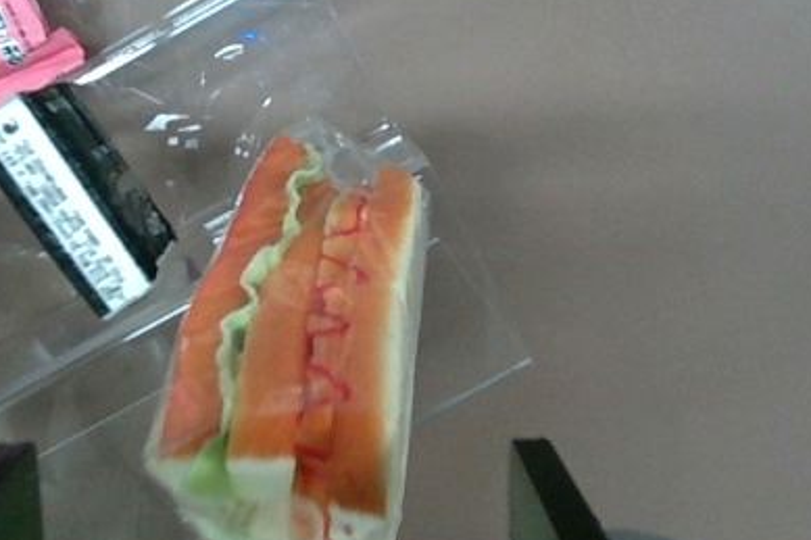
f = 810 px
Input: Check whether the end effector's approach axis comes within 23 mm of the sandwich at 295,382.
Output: yes
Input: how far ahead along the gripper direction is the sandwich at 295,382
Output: 0.4 in in the pointing direction.
